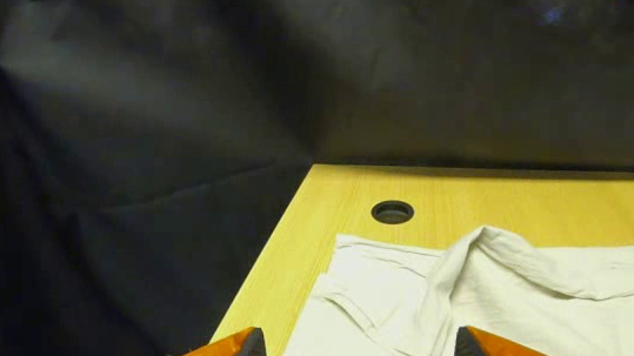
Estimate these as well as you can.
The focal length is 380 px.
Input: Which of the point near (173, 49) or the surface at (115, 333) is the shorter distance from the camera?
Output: The point near (173, 49).
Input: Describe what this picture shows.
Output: A crumpled white cloth lies on a light wooden table with a round dark hole, in front of a black backdrop, with orange and black gripper tips at the bottom edge.
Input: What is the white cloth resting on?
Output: The white cloth is resting on a light wooden table.
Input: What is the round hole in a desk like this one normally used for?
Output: Passing cables through
